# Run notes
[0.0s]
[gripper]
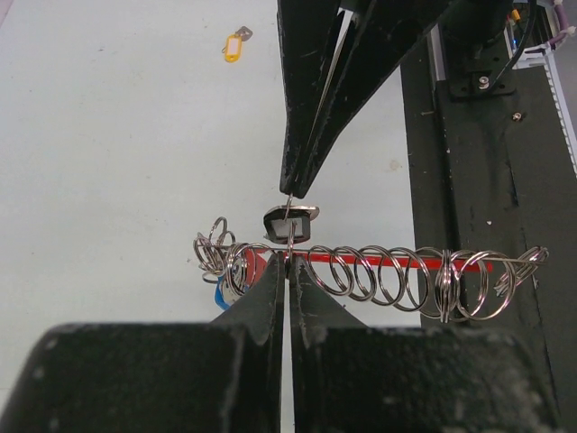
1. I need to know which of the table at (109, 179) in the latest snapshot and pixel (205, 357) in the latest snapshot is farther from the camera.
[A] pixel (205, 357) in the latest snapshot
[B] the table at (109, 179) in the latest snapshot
[B]
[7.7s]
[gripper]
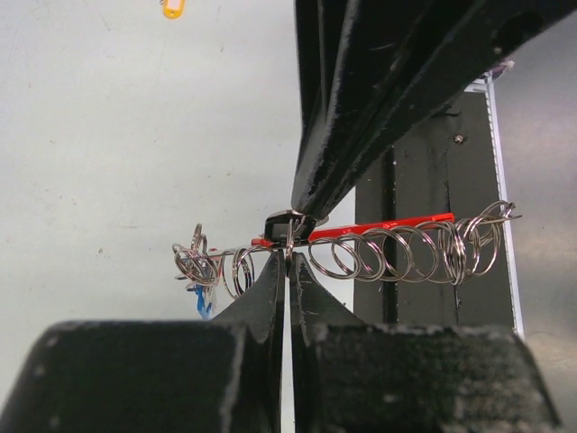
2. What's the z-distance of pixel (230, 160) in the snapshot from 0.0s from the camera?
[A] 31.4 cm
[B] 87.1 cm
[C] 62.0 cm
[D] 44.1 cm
[D]
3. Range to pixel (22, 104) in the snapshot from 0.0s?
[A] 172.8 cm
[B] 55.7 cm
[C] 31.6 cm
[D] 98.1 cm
[B]
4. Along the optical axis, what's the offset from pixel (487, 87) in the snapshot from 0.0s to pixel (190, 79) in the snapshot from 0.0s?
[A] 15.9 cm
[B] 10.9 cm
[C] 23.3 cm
[B]
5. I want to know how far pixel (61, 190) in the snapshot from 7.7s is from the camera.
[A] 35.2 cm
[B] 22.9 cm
[A]
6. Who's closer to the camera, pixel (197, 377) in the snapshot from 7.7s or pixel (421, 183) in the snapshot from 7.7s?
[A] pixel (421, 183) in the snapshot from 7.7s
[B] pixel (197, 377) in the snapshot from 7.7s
[B]
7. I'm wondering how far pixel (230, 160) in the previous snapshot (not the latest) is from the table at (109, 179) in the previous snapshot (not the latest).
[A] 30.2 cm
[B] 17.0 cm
[B]
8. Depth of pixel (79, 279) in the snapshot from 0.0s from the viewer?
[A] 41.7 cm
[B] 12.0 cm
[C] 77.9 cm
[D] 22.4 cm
[A]
